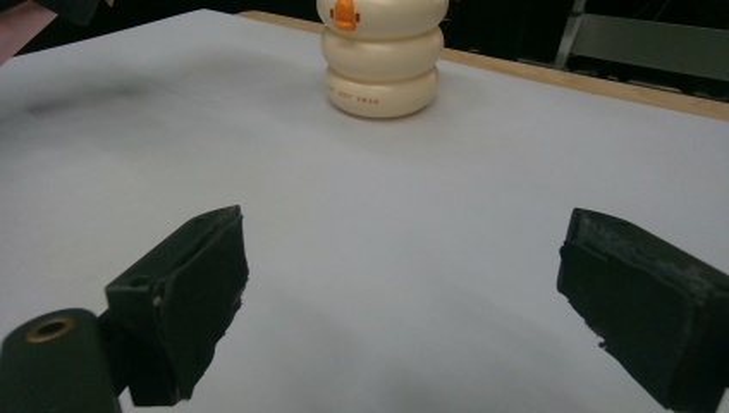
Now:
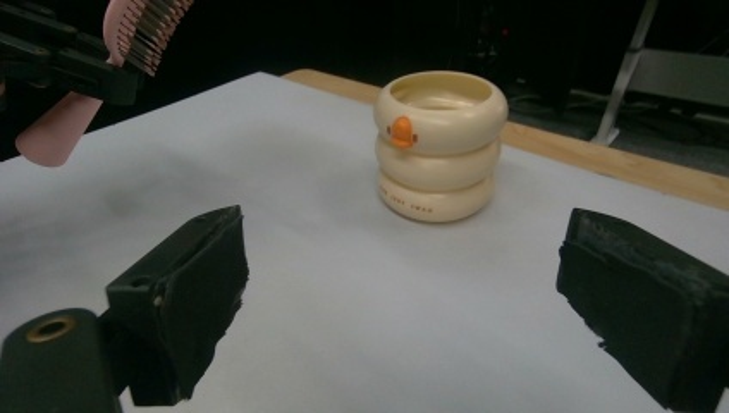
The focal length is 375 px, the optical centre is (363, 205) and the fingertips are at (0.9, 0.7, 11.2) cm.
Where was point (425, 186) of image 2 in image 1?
[371, 76]
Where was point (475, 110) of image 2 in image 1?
out of view
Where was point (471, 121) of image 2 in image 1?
[413, 2]
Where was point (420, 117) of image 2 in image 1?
out of view
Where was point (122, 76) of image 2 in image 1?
out of view
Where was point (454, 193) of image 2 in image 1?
[400, 84]
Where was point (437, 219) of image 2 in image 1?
[384, 114]
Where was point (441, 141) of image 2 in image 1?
[383, 22]
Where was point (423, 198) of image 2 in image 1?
[369, 90]
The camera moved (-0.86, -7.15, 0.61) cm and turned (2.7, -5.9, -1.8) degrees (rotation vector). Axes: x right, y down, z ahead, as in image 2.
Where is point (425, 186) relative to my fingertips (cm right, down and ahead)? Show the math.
Same point in image 1: (371, 76)
Lens distortion: small
Corrected for the turn = (371, 76) rotated by (-2.7, 5.9, 1.8) degrees = (413, 95)
Disparity in y = 95 - 186 = -91 px
Pixels from centre = 95 - 205 = -110 px
Depth = (focal length * move down - pixels from centre * move ahead) / disparity = (375 * (-7.15) - (-110) * 0.61) / (-91) = (-2681.25 - (-67.1)) / (-91) = -2614.15 / (-91) = 28.7 cm
Right of the camera = (x - centre x) * depth / focal length = (425 - 363) * 28.7 / 375 = 4.7 cm
Down from the camera = (y - centre y) * depth / focal length = (186 - 205) * 28.7 / 375 = -1.5 cm
Offset = (right, down, depth) - fingertips = (4.7, -1.5, 28.7) - (0.9, 0.7, 11.2) = (3.8, -2.2, 17.5) cm
Would the fingertips close on that exact spot? no
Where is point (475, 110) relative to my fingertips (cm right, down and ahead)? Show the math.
Same point in image 1: out of view, so can't triangulate
Depth by eye ~ 25.7 cm
Right of the camera = (x - centre x) * depth / focal length = (475 - 363) * 25.7 / 375 = 7.7 cm
Down from the camera = (y - centre y) * depth / focal length = (110 - 205) * 25.7 / 375 = -6.5 cm
Offset = (right, down, depth) - fingertips = (7.7, -6.5, 25.7) - (0.9, 0.7, 11.2) = (6.8, -7.2, 14.5) cm
Would the fingertips close on that exact spot? no
